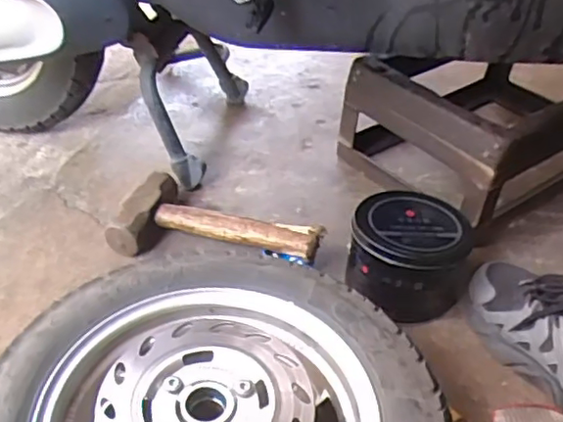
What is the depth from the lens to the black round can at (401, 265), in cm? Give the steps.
Edges: (407, 191), (407, 323)
Real size across the line of sight ≈ 14.9 cm
Size in pixels = 323 − 191 = 132 px
Focal length ≈ 610 px
Depth = focal length × real size ÷ size in pixels = 610 × 14.9 ÷ 132 = 68.9 cm
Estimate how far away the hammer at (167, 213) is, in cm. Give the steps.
Edges: (106, 227), (324, 234)
Real size across the line of sight ≈ 27.0 cm
Size in pixels = √((324 − 106)² + (234 − 227)²) = 218 px
Depth = focal length × real size ÷ size in pixels = 610 × 27.0 ÷ 218 = 75.6 cm
